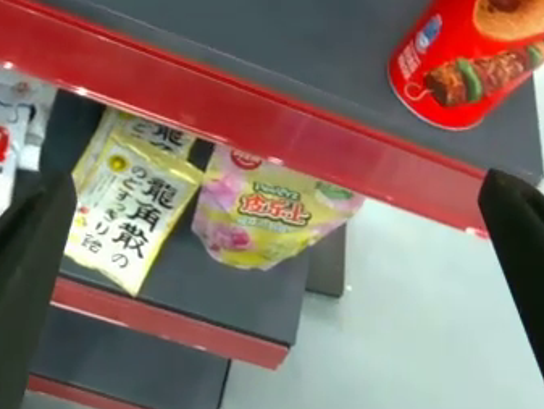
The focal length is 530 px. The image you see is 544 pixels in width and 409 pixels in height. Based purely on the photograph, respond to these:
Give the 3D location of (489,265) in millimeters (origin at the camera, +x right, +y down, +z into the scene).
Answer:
(609, 174, 1557)

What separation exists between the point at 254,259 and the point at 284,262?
0.220ft

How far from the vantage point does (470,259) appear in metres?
1.55

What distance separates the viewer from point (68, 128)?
2.377 ft

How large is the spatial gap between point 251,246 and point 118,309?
18.3 cm

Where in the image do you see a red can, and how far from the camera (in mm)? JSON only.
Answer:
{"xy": [527, 13], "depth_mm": 251}

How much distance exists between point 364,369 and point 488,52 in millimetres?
1125

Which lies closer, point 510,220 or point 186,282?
point 510,220

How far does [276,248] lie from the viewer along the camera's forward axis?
685mm

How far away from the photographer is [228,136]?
306mm

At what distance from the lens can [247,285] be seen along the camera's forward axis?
2.354ft

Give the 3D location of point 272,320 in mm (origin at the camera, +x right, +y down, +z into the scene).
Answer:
(-2, 153, 704)

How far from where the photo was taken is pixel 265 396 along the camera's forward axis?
3.877 feet

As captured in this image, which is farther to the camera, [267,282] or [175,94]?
[267,282]

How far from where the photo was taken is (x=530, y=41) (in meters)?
0.26

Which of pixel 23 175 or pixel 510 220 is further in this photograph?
pixel 23 175

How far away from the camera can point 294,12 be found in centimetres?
32.9

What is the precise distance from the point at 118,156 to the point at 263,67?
0.45 metres
